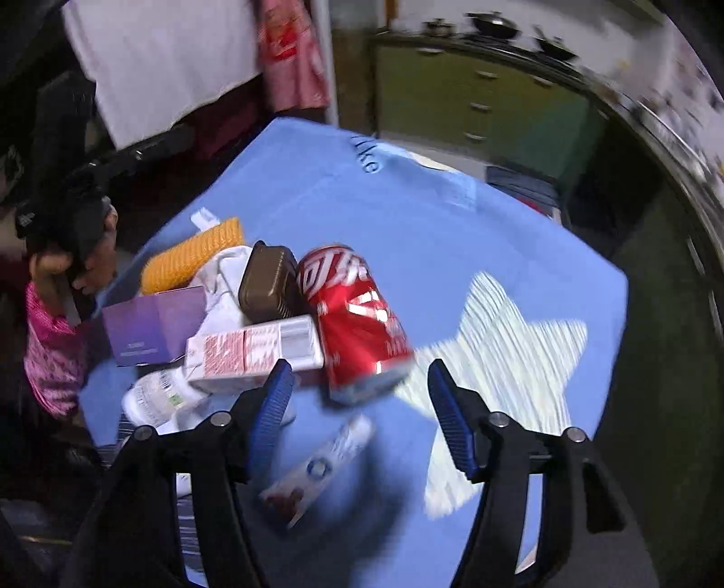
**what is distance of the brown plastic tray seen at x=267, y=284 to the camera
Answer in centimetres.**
It's about 19 centimetres away.

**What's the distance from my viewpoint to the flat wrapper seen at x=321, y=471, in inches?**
6 inches or so.

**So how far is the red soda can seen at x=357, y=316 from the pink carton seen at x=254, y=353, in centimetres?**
I'd say 8 centimetres.

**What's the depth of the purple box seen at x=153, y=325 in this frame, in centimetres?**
It's roughly 16 centimetres from the lens.

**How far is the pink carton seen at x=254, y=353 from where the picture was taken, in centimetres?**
Roughly 18 centimetres.

